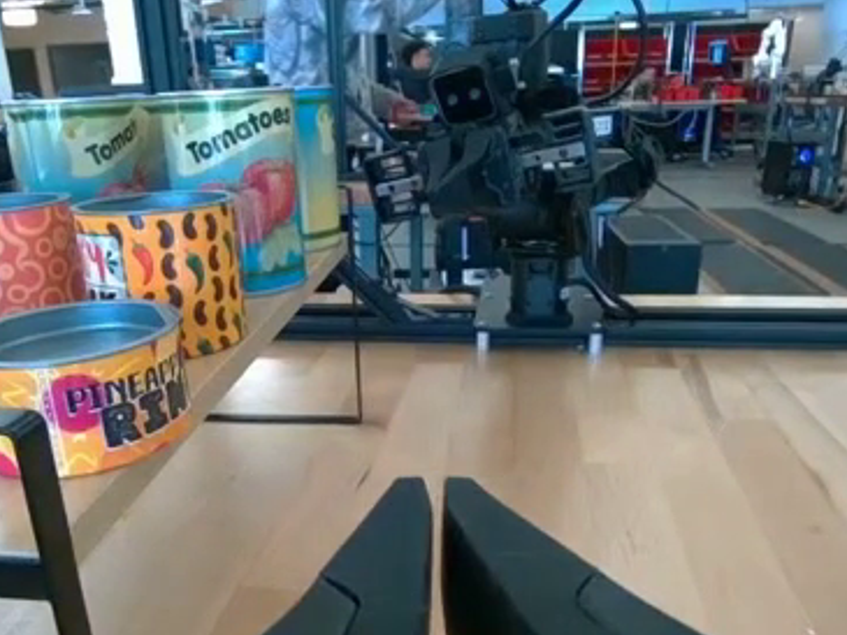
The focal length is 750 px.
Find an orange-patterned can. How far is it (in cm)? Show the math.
Pixel: (154, 239)
Opposite edges: (88, 283), (238, 268)
Span in pixels = sqrt((238 - 88)^2 + (283 - 268)^2) = 151 px
True span: about 5.8 cm
Distance from the camera = focal length * true span / span in pixels = 750 * 5.8 / 151 = 28.8 cm
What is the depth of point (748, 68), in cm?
487.3
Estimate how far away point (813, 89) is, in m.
4.873
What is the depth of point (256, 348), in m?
0.331
